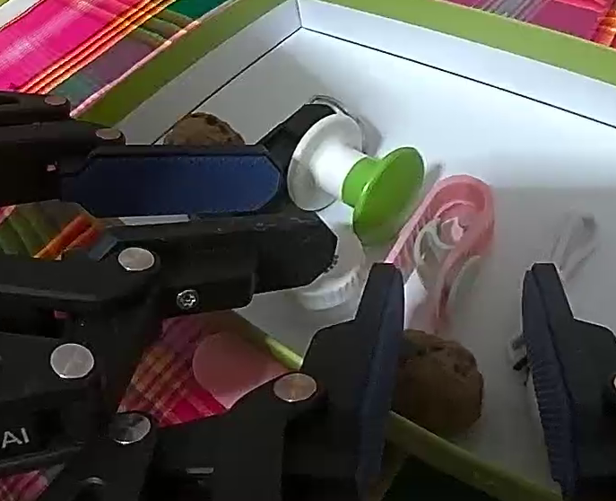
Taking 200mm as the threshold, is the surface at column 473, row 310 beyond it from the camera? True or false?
False
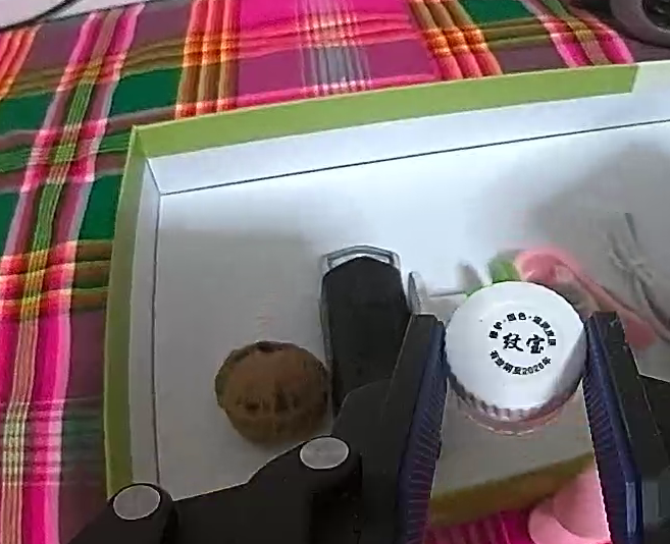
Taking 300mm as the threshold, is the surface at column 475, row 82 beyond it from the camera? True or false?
False
